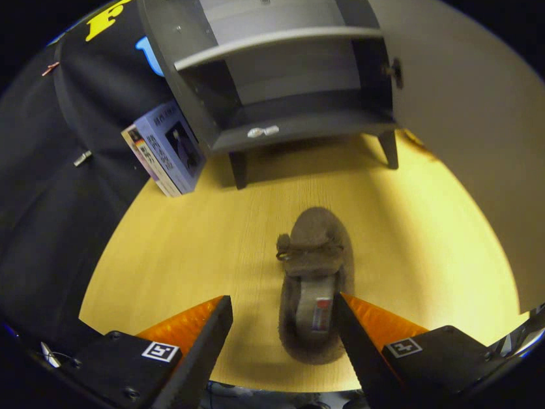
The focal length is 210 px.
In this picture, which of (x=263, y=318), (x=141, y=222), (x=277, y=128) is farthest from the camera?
(x=141, y=222)

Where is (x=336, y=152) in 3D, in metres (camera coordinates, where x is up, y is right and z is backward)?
(0.142, 0.149, -0.473)

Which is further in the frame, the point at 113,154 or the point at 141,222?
the point at 113,154

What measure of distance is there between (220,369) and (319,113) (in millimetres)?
492

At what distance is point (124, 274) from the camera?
1.207 feet

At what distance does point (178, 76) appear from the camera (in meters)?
0.252

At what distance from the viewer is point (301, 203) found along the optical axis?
377 millimetres

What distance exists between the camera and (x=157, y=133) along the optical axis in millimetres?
389

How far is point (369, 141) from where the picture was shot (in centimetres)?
47.2

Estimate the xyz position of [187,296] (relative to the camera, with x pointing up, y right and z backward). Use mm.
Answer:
(-165, -137, -292)

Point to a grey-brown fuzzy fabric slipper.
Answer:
(315, 284)

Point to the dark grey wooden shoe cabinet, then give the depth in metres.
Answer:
(276, 69), 0.441 metres

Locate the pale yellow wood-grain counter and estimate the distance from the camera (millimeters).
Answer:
(171,245), 392 millimeters

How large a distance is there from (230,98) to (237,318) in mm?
508

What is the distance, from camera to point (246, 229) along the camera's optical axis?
36.6 cm

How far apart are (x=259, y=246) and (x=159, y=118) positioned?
1.269 ft

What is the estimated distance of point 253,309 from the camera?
0.250m

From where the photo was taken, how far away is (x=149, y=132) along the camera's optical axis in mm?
377

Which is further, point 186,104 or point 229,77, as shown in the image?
point 229,77

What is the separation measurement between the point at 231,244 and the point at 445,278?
0.335 m
